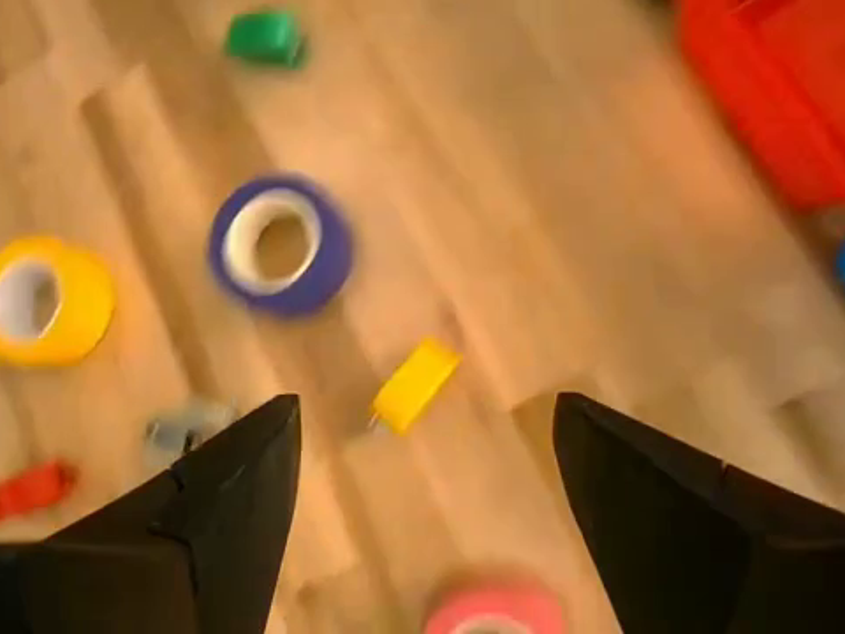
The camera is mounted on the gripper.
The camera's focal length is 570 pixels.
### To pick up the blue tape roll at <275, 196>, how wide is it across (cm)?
6.4 cm.

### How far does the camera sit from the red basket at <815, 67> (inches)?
9.2 in.

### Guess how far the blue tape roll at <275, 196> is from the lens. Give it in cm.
25.6 cm.

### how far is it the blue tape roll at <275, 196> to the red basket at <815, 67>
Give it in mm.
233 mm.

